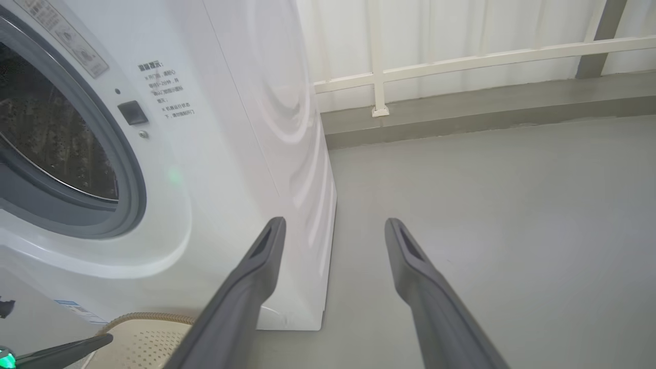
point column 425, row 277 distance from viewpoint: 7.6cm.
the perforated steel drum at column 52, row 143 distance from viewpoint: 43.3cm.
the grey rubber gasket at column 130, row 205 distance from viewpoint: 32.5cm.
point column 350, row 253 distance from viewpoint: 65.1cm.
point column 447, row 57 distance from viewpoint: 100.4cm.
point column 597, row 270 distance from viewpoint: 47.3cm.
